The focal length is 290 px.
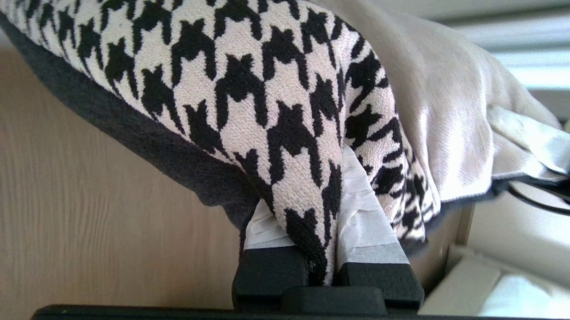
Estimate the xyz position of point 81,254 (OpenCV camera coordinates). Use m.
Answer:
(-0.326, 0.146, 0.464)

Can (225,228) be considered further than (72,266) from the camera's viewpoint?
Yes

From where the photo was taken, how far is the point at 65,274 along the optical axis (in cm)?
45.1

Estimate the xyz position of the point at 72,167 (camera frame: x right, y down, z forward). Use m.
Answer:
(-0.323, 0.005, 0.439)

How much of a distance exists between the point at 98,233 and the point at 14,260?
103 mm

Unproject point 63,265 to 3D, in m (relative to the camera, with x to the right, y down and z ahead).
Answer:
(-0.343, 0.157, 0.448)

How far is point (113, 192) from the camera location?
486mm

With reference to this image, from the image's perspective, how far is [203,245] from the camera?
62.9 centimetres

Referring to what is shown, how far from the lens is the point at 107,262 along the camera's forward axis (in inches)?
19.37

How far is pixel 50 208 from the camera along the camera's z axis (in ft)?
1.405

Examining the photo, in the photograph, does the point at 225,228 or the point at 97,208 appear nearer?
the point at 97,208

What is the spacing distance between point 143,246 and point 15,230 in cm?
18.3

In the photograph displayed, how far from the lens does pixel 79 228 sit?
1.503 feet

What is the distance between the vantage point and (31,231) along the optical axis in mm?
416

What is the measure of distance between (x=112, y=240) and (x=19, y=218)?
5.09 inches

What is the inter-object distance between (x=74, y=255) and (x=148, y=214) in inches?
4.86

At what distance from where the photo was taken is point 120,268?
509 millimetres

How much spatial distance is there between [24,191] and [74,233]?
9.3 centimetres

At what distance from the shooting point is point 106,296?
496 mm

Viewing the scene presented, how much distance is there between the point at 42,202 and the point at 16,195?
0.030m
